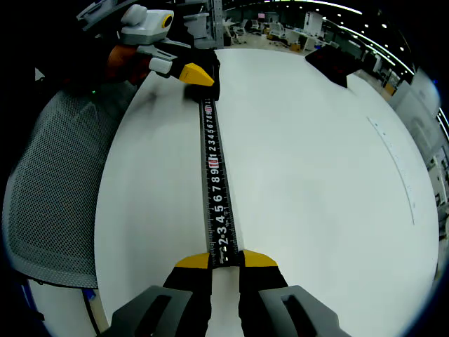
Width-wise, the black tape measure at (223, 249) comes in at 2 cm.
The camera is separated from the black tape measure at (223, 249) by 11 cm.
